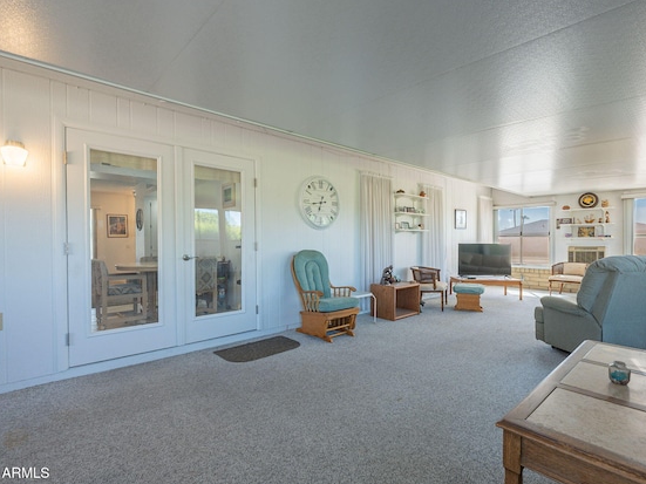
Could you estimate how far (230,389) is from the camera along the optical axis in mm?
2648

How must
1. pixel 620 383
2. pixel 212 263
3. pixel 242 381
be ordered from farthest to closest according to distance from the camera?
pixel 212 263
pixel 242 381
pixel 620 383

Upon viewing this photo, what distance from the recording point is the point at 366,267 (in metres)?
5.26

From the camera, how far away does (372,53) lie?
2.01 meters

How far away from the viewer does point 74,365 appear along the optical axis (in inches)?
117

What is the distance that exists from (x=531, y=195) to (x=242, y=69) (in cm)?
803

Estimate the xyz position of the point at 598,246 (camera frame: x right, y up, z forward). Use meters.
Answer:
(6.28, -0.11, 7.14)

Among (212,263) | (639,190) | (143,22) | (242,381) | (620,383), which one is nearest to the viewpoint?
(620,383)

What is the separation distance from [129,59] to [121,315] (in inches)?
89.3

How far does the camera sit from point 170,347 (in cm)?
347

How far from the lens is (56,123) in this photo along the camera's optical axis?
9.62 feet

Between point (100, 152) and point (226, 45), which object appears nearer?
point (226, 45)

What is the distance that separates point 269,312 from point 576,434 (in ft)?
11.4

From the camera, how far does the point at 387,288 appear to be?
494cm

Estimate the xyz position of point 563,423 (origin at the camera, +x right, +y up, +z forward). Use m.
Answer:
(0.92, -0.70, 1.20)

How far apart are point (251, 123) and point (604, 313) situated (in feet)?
13.3

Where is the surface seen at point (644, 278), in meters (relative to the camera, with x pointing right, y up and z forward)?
(2.84, -0.32, 2.74)

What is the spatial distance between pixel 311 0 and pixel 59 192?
2.68m

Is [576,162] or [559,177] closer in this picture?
[576,162]

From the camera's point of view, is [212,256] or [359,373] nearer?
[359,373]

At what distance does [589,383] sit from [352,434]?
1305 millimetres

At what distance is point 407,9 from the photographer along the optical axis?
5.27ft

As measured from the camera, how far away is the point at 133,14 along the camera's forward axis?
68.3 inches
